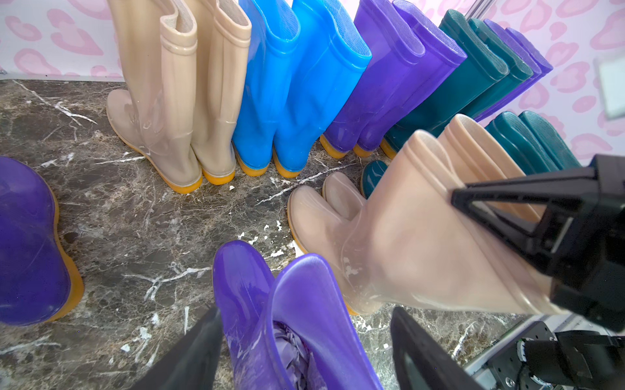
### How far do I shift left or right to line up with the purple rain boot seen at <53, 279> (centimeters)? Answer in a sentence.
The sideways correction needed to align the end effector with the purple rain boot seen at <53, 279> is 29.3 cm left.

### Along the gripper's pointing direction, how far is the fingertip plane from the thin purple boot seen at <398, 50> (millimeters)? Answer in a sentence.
Moving straight along its axis, the tool tip reaches the level of the thin purple boot seen at <398, 50> after 309 mm.

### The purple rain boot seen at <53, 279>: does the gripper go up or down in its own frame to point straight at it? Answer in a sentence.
In the gripper frame, the vertical direction toward the purple rain boot seen at <53, 279> is down.

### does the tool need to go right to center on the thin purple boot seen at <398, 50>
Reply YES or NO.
YES

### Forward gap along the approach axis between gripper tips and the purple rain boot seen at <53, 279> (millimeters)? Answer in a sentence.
Measured along the approach axis, the fingertips are short of the purple rain boot seen at <53, 279> by 122 mm.

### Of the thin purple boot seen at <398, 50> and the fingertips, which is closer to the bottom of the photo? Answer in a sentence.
The fingertips are nearer the bottom of the photo than the thin purple boot seen at <398, 50>.

